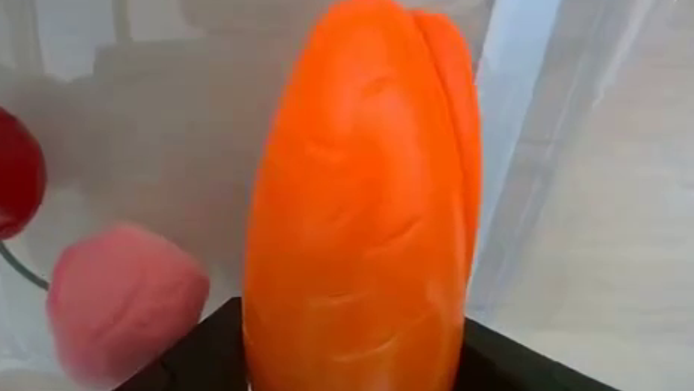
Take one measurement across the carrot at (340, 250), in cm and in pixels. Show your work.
True span ≈ 3.4 cm
Endpoints: (247, 237), (470, 269)
Span in the image = √((470 − 247)² + (269 − 237)²) = 225 px
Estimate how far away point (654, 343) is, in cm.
12.9
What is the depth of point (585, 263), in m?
0.117
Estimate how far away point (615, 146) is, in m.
0.103
